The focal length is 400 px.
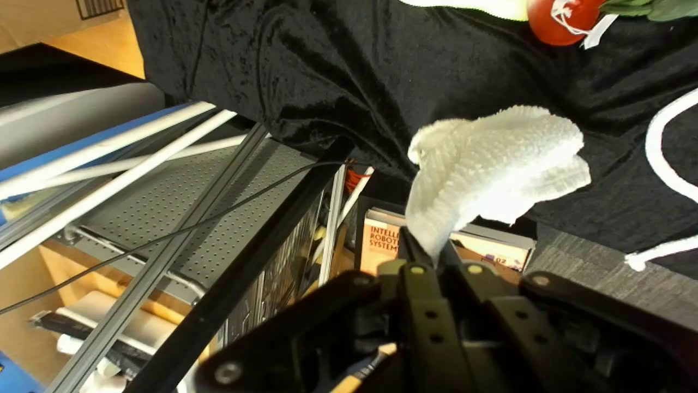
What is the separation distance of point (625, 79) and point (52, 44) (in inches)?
34.74

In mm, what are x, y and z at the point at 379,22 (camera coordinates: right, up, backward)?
(35, 214, -483)

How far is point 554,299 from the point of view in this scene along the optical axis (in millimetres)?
112

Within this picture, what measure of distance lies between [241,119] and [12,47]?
0.96 m

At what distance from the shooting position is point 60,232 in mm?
1079

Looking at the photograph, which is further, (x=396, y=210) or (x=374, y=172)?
(x=374, y=172)

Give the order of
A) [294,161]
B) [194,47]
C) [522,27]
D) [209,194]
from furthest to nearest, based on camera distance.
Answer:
[294,161] > [209,194] > [194,47] > [522,27]

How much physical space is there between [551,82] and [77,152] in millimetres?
1015

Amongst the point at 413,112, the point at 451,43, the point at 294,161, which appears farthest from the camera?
the point at 294,161

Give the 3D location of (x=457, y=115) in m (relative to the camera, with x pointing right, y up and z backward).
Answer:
(0.138, 0.108, -0.515)

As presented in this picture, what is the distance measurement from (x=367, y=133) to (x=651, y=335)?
18.50 inches

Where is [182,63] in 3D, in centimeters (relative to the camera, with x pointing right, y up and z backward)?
(-26.2, 21.1, -62.4)

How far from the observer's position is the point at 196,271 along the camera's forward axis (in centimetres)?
107.6

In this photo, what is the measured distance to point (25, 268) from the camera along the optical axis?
1144mm

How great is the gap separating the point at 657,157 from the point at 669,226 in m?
0.11

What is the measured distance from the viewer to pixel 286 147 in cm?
159.8

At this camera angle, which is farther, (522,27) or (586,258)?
(586,258)

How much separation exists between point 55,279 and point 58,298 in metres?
0.19

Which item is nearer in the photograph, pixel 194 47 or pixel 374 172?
pixel 194 47

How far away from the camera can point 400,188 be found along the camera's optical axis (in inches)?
47.59

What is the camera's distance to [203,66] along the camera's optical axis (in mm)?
618

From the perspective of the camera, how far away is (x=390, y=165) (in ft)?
1.86

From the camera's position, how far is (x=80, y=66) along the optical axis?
0.91 meters
